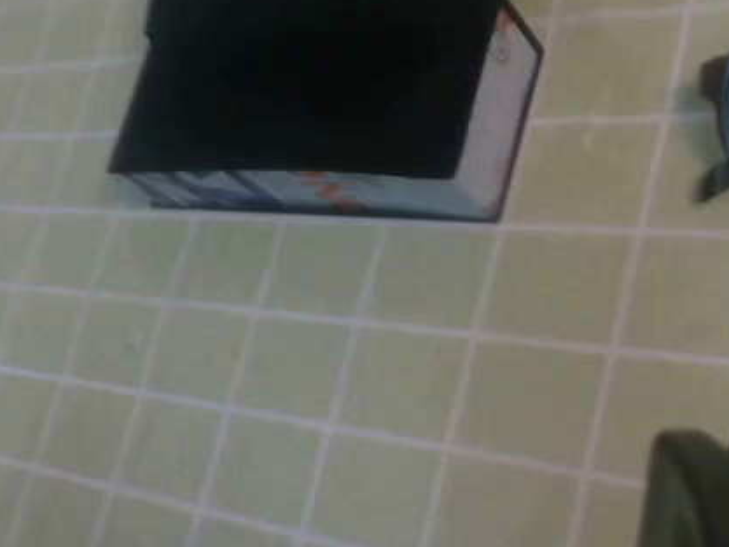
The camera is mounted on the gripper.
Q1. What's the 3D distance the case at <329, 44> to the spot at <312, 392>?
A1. About 5.1 inches.

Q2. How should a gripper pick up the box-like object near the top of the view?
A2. Grip it gently by two opposite sides and keep it level, since it may be light cardboard that could crush or open.

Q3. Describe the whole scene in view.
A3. A box-like object with a black top and pale printed sides sits on a yellowish-green surface marked with a grid of pale lines. Dark, partly visible shapes appear at the right edge and in the lower right corner. The picture is somewhat blurry.

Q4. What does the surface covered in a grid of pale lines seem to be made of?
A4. It seems to be made of tiles with pale grout lines between them.

